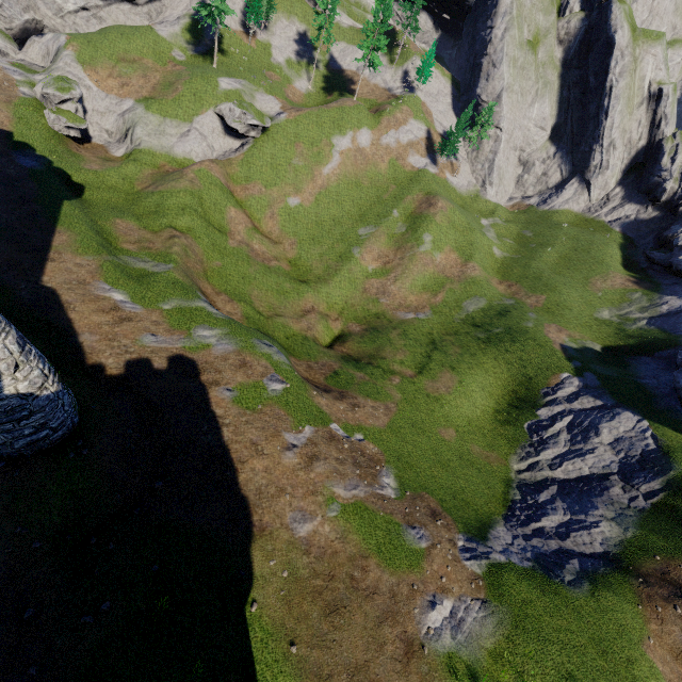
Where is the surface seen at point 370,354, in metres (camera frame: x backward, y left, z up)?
(-38.16, -3.28, -1.49)

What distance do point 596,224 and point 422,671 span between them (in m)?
69.8

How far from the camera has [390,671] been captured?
46.7 feet

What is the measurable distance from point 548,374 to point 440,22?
77.3 metres

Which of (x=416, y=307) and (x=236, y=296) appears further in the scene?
(x=416, y=307)

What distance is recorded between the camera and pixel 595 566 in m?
21.4

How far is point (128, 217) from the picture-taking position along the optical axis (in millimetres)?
35438

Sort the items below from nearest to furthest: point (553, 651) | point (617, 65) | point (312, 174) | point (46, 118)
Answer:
point (553, 651)
point (46, 118)
point (312, 174)
point (617, 65)

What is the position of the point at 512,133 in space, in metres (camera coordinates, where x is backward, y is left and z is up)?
(-62.28, -31.24, 37.86)

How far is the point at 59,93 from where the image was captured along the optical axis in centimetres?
3919

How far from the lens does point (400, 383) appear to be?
34406 mm

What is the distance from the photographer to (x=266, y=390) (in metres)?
24.2

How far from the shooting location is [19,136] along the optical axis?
35.9 m

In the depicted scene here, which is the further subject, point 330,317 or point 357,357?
point 330,317

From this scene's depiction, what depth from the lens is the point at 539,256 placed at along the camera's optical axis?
179 feet

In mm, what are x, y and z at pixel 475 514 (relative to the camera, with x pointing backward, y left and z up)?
(-24641, -9741, -12513)

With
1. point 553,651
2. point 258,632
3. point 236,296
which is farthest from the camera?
point 236,296

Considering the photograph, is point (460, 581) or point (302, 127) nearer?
point (460, 581)

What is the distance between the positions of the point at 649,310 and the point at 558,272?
39.7ft

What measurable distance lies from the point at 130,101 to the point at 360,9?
51164 millimetres

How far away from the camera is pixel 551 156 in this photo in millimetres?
64875

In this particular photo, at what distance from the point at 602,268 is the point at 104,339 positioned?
63.6m

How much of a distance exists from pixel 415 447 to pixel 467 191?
175 feet
